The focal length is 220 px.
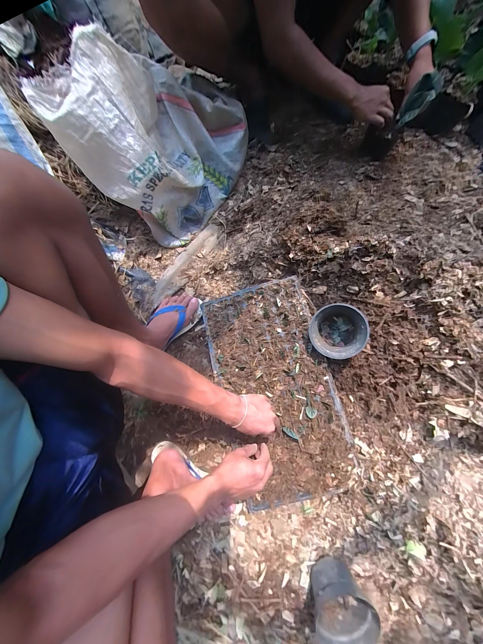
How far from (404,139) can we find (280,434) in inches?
41.42

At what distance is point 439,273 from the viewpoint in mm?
456

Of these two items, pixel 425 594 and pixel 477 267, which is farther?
pixel 425 594

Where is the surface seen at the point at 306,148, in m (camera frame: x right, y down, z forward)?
(0.222, -0.598, 0.769)

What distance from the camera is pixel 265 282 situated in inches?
24.35

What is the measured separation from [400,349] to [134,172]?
753 mm

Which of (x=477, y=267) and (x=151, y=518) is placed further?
(x=477, y=267)

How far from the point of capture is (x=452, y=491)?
45.5 cm

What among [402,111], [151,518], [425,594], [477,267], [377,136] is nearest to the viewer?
[151,518]

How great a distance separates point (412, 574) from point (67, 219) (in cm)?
93.2

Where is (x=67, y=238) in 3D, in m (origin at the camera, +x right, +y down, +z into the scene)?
(-0.225, -0.107, 0.288)

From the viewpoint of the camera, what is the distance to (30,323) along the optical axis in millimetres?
248

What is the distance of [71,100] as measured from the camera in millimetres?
481

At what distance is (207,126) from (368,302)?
0.68m

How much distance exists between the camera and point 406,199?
0.72 metres

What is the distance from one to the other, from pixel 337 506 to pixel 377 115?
105.2 cm

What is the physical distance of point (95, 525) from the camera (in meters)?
0.31

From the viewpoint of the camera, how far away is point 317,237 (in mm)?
554

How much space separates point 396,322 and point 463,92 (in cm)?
82.7

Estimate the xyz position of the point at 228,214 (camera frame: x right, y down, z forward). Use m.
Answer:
(-0.044, -0.357, 0.737)

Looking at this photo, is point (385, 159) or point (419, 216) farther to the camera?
point (385, 159)

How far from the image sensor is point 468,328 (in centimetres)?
45.5

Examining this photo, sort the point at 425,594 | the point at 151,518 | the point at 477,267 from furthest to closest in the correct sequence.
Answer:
the point at 425,594 > the point at 477,267 > the point at 151,518
